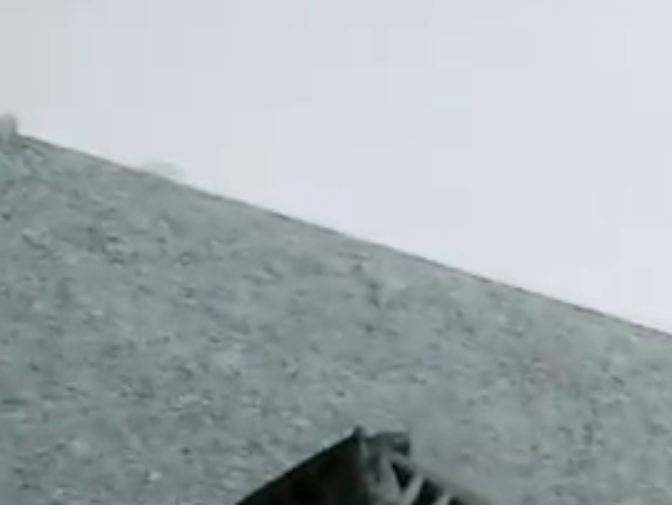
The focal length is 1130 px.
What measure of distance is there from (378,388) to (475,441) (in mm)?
39

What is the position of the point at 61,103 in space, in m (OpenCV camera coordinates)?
(-0.109, -0.059, 0.464)

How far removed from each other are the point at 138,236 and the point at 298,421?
0.342ft

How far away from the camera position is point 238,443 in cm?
34.2

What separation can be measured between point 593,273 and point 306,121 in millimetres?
155

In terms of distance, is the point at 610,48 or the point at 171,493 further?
the point at 610,48

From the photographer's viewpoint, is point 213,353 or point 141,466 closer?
point 141,466

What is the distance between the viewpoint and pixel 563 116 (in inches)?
18.96

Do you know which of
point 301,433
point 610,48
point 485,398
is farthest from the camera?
point 610,48

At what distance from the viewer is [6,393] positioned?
0.33m

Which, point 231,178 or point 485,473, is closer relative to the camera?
point 485,473

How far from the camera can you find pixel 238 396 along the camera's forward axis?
36.3 centimetres

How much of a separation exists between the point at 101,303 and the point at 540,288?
22.5cm

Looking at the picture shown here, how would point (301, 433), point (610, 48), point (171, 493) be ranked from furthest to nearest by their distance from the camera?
1. point (610, 48)
2. point (301, 433)
3. point (171, 493)

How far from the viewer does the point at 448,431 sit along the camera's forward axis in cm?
39.0

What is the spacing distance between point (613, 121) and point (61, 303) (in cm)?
24.8

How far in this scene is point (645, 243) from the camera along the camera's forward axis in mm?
516

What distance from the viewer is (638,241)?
515mm

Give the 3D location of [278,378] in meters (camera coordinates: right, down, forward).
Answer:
(-0.019, 0.042, 0.379)

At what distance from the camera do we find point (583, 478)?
1.298 ft

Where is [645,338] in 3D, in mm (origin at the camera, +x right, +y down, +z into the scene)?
(144, 40, 514)

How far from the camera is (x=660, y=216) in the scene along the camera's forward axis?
510mm

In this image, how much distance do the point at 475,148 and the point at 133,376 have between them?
200mm
